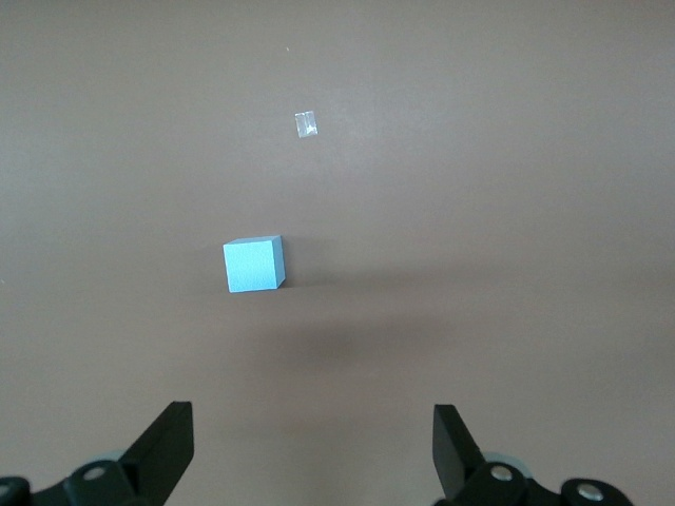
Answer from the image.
depth reading for the spot at (128, 489) - 3.9 inches
estimated depth of the spot at (645, 93) - 19.4 inches
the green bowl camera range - not visible
